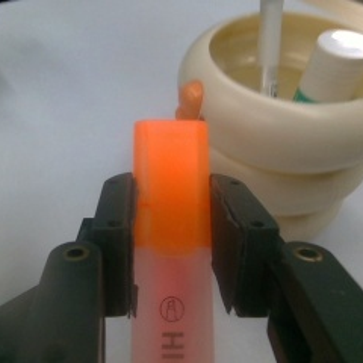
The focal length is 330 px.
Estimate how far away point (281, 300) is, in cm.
6.5
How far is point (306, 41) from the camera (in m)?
0.175
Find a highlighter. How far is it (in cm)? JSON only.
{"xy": [170, 174], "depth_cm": 8.5}
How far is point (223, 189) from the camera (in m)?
0.085
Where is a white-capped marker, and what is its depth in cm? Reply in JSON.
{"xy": [335, 64], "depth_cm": 14.6}
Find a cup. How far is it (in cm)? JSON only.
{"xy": [306, 142], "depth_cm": 12.5}
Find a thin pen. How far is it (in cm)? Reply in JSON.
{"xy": [271, 46], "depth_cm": 16.7}
